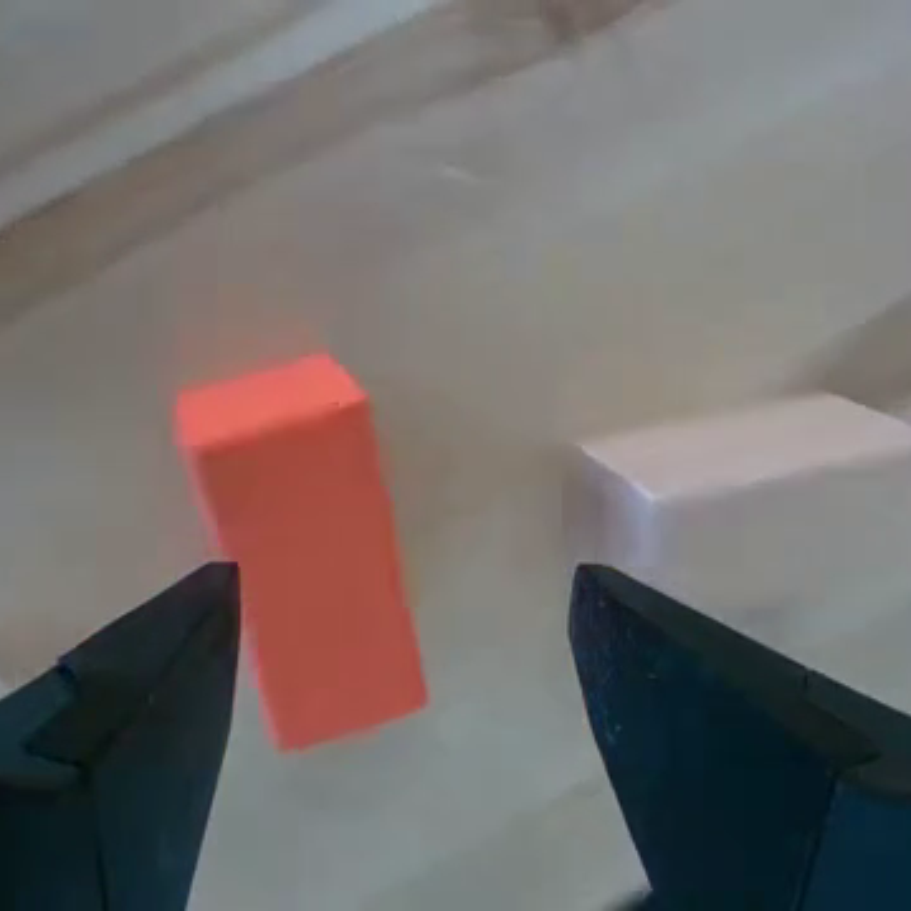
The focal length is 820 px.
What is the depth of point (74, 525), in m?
0.148
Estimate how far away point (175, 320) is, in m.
0.139
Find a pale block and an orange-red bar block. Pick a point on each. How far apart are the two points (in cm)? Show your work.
Pale block: at (745, 482), depth ≈ 14.4 cm
Orange-red bar block: at (299, 547), depth ≈ 13.0 cm
Gap across the image ≈ 7.8 cm
Depth gap = 14.4 - 13.0 = 1.4 cm
Distance = sqrt(gap across the image^2 + depth gap^2) = sqrt(7.8^2 + 1.4^2) = 7.9 cm
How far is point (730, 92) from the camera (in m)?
0.146
